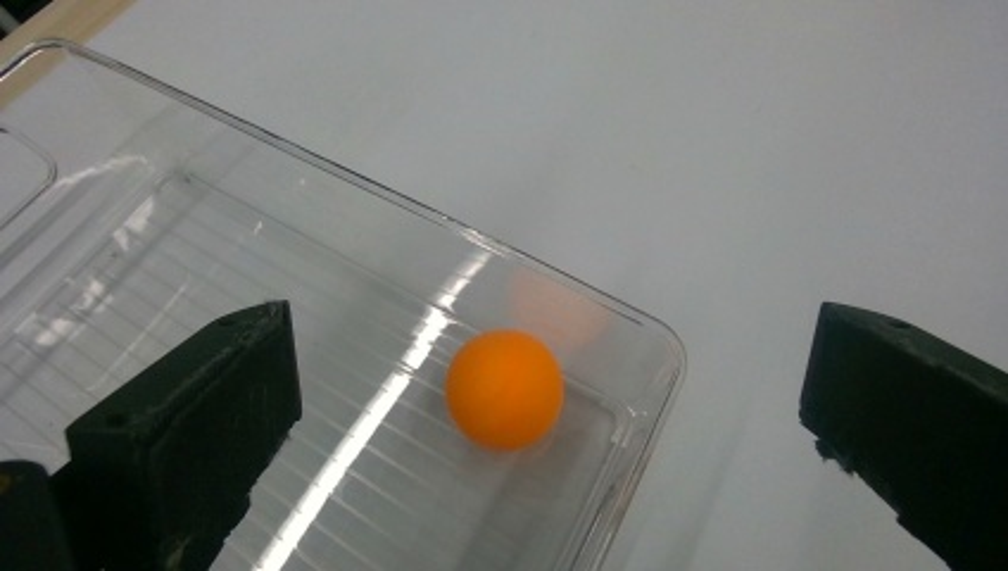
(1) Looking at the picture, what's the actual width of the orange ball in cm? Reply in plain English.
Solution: Measured across, the orange ball comes to 3.8 cm.
